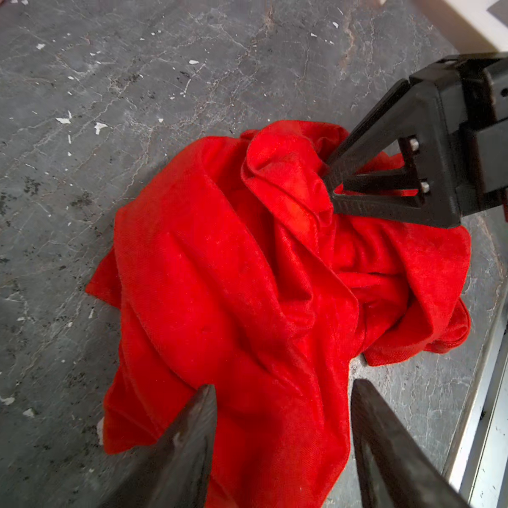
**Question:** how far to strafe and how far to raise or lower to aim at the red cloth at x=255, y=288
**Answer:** 1.2 centimetres left, 1.3 centimetres up

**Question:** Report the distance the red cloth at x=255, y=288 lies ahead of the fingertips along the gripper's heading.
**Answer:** 4.4 centimetres

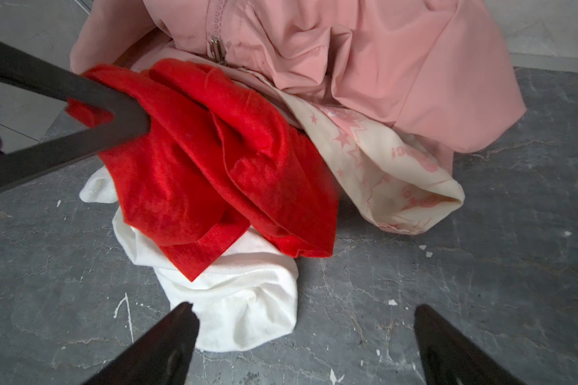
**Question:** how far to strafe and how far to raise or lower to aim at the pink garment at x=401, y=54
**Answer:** 8.1 centimetres right, 9.6 centimetres up

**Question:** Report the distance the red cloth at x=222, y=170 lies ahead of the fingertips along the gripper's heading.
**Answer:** 5.8 centimetres

